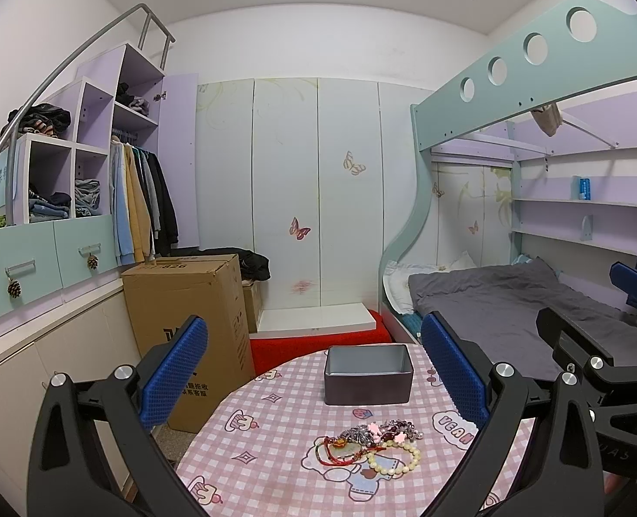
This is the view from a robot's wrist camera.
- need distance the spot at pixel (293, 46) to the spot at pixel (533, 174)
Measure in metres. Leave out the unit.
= 1.890
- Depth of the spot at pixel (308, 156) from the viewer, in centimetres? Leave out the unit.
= 147.5
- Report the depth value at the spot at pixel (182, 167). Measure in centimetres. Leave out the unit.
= 135.0
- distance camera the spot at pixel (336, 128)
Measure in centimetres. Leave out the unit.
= 145.5
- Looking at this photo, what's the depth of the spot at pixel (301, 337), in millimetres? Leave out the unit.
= 1333
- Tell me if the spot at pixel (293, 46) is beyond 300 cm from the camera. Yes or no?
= no
